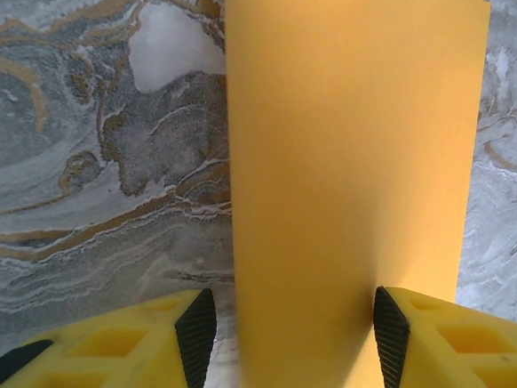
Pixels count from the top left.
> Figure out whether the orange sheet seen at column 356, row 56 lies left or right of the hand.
right
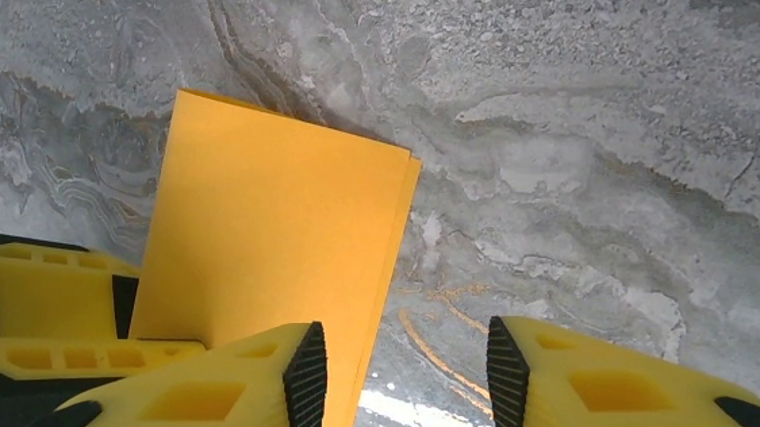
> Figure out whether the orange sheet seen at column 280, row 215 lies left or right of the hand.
left
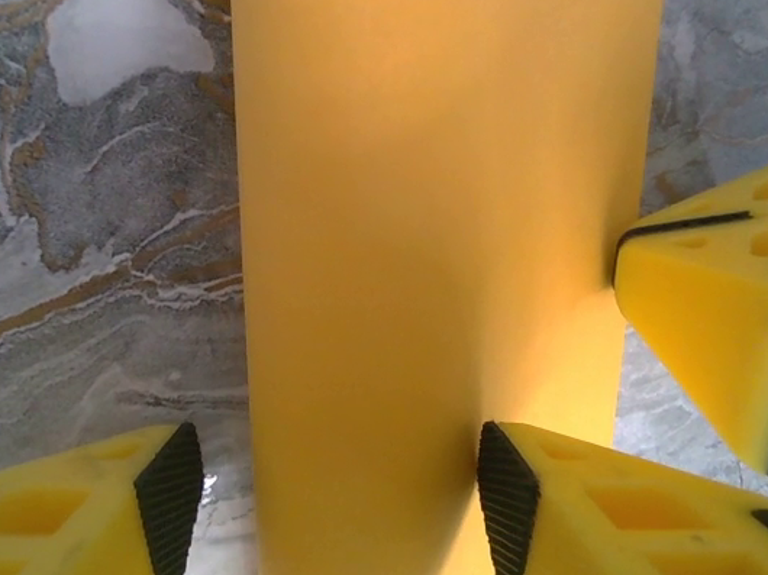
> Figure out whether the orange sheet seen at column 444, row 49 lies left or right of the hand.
right
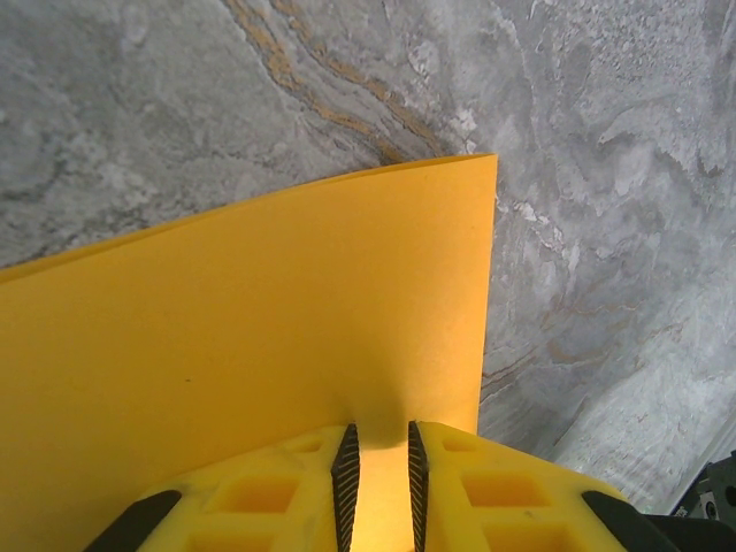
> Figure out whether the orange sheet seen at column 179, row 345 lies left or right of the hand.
left
